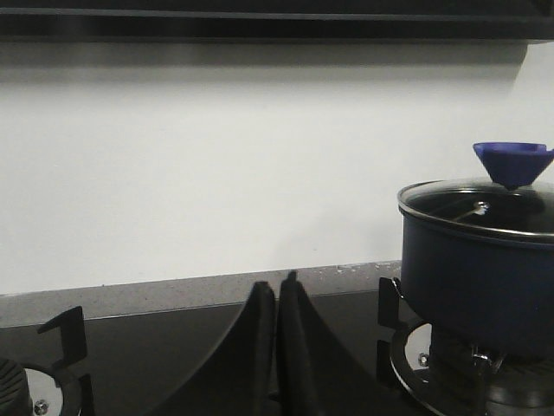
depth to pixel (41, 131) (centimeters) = 50.2
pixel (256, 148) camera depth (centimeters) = 56.3
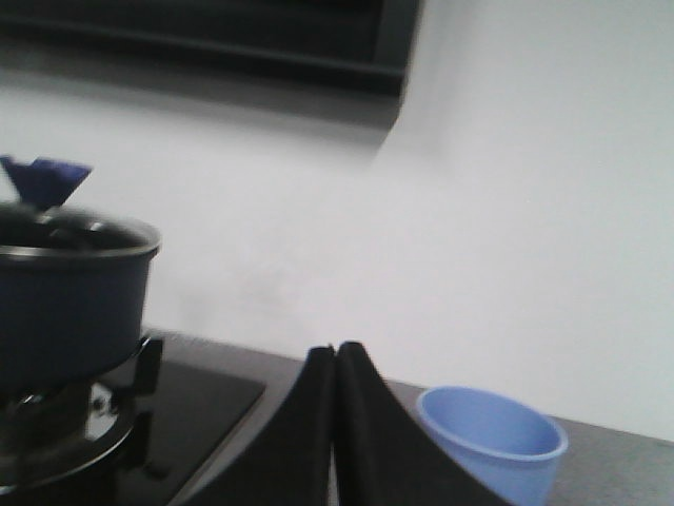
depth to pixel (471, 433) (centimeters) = 32.8
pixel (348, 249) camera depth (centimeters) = 60.6
